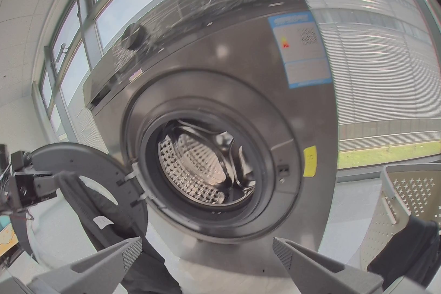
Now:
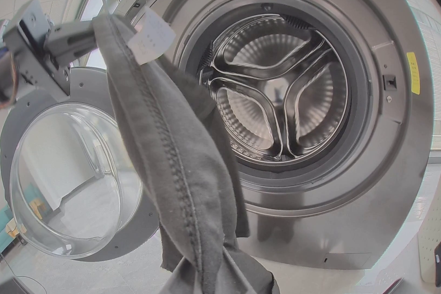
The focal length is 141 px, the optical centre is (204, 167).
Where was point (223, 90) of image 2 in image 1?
[184, 136]
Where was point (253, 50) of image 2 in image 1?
hidden
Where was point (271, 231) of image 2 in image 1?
[219, 251]
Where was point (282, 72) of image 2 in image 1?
[227, 126]
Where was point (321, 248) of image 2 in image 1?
[258, 263]
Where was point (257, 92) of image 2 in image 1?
[209, 142]
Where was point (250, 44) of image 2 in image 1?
hidden
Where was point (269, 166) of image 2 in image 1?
[212, 208]
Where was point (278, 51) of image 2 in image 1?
hidden
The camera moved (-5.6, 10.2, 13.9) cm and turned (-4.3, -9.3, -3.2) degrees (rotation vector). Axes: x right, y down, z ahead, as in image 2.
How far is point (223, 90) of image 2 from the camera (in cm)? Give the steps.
Match in image 1: (184, 136)
Lens distortion: too large to triangulate
Estimated depth ≈ 50.2 cm
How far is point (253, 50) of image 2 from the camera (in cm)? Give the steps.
Match in image 1: hidden, so can't triangulate
Estimated depth ≈ 37.1 cm
